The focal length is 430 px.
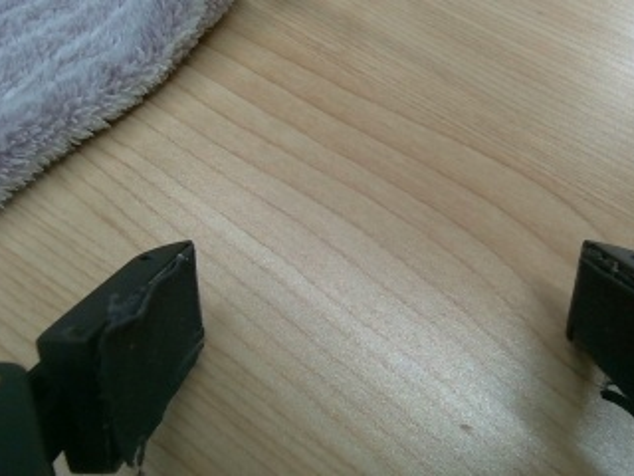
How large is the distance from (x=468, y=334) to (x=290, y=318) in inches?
1.66

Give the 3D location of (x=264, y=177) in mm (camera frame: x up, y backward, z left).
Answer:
(17, -123, 15)

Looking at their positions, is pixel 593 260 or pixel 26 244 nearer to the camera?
pixel 593 260

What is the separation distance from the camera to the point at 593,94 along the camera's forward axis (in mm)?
130

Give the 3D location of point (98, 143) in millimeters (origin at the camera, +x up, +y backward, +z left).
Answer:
(28, -132, 65)

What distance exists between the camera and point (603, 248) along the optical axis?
0.251 feet

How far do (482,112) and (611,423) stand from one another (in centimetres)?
9.0

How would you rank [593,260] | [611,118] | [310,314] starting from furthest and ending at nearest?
1. [611,118]
2. [310,314]
3. [593,260]

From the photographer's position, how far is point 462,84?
5.30 inches

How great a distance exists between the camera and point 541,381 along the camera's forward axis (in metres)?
0.093

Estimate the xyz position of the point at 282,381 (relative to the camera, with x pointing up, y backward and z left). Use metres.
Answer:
(-0.032, -0.097, 0.008)

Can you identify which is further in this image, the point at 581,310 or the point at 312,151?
the point at 312,151

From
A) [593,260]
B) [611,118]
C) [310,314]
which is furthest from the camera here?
[611,118]

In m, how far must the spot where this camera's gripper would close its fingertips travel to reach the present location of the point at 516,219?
0.039

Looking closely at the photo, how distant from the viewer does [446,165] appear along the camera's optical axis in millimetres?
121

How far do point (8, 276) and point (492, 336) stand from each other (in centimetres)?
12.0

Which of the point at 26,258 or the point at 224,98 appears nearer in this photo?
the point at 26,258

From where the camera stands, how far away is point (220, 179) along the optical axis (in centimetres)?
12.3

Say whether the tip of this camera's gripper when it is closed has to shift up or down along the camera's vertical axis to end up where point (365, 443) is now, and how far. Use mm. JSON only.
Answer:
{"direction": "down", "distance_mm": 37}

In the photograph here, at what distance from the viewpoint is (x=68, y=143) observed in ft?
0.419

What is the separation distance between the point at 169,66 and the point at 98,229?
0.055m

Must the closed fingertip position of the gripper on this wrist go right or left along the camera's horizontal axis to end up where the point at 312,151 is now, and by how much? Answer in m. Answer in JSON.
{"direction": "left", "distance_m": 0.018}

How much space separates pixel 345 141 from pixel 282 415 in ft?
0.250

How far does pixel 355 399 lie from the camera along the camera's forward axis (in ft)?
0.309

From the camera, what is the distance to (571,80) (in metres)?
0.133

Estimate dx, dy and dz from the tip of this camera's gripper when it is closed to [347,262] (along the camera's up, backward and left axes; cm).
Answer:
(0.0, 0.2, 0.9)

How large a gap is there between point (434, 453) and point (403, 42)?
0.411 feet
